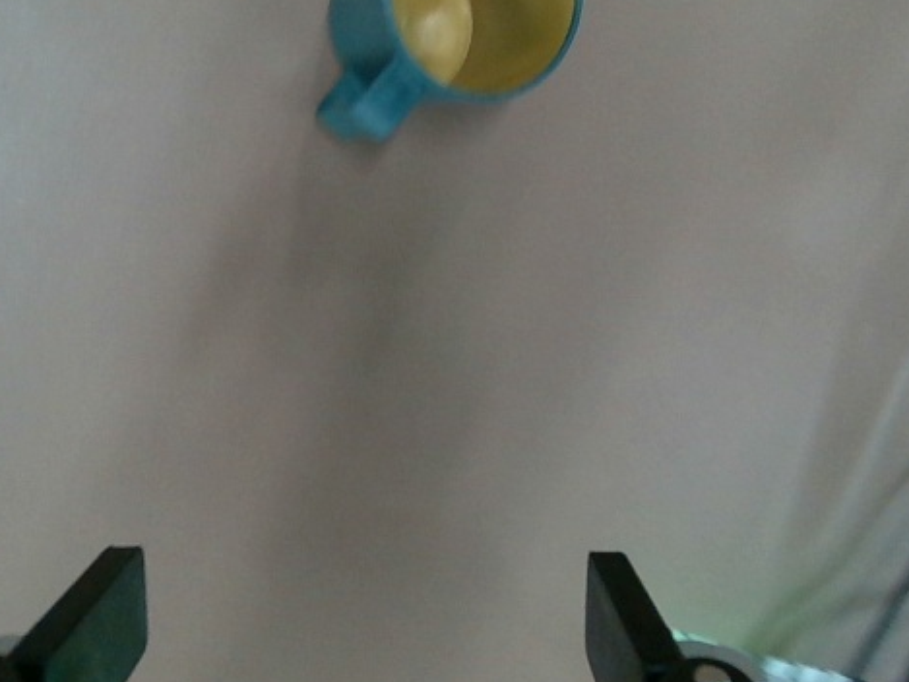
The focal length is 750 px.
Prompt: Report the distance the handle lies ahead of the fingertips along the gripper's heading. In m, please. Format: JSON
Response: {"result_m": 0.156}

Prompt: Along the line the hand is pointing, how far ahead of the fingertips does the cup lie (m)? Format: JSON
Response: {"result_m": 0.217}

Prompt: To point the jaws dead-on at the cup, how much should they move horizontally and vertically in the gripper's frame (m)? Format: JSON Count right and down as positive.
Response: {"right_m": 0.031, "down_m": -0.176}

